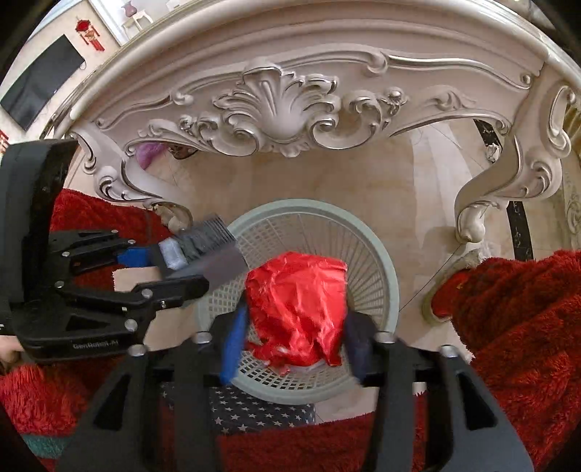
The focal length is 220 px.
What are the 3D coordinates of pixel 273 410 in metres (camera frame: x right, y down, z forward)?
(-0.025, 0.203, 0.206)

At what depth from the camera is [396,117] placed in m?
0.18

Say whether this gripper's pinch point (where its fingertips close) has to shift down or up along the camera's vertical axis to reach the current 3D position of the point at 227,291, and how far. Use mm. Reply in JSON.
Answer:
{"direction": "down", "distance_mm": 38}

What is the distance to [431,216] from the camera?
0.45 metres

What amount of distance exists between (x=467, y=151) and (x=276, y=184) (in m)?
0.58

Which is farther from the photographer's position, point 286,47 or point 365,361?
point 286,47

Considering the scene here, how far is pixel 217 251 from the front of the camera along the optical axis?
0.14 metres

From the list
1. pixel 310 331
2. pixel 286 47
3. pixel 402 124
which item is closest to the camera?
pixel 310 331

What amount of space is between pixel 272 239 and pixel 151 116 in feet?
0.82

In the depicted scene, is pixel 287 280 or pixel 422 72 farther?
pixel 422 72

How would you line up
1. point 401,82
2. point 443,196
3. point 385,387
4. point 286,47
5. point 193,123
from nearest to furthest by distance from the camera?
point 385,387
point 286,47
point 401,82
point 193,123
point 443,196

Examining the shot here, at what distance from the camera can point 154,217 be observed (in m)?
0.44

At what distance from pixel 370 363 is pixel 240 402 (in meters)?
0.23

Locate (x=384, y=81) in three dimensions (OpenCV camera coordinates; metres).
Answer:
(0.081, -0.141, 0.151)

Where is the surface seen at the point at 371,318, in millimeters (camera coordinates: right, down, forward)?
(35, 36, 93)

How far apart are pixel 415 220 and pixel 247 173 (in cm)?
45.5

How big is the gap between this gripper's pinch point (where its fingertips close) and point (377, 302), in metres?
0.15

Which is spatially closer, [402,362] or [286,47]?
[402,362]

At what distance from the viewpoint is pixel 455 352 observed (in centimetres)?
6.1

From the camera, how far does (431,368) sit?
0.06 meters

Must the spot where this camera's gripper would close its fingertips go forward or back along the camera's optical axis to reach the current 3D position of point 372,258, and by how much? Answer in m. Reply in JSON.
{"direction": "forward", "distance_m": 0.126}

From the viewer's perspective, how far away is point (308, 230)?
322 millimetres

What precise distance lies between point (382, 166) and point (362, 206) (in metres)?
0.13

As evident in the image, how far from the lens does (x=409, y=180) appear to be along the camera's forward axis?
1.623ft

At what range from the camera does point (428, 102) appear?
6.36 inches

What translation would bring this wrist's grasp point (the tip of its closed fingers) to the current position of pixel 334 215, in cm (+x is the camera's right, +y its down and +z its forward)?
(4.8, -6.5, 13.7)

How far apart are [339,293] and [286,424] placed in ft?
0.66
